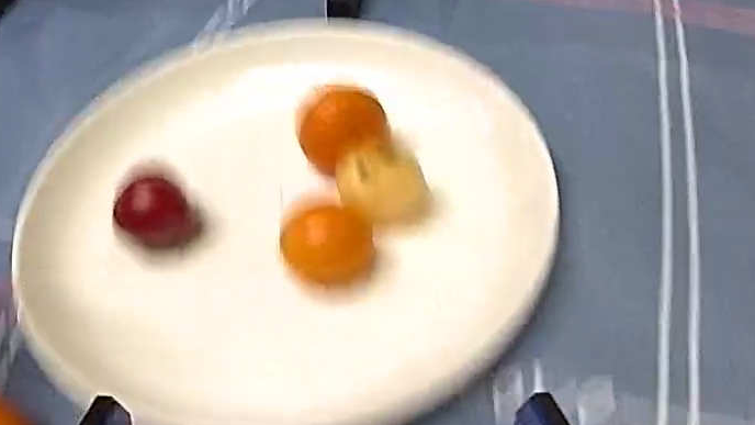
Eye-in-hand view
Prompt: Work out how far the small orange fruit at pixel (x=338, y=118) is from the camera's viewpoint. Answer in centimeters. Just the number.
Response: 31.7

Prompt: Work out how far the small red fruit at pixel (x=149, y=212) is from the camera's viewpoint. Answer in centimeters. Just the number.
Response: 29.8

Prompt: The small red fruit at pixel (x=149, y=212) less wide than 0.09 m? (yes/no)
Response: Yes

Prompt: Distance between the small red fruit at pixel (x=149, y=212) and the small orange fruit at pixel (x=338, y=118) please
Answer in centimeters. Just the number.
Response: 9.9

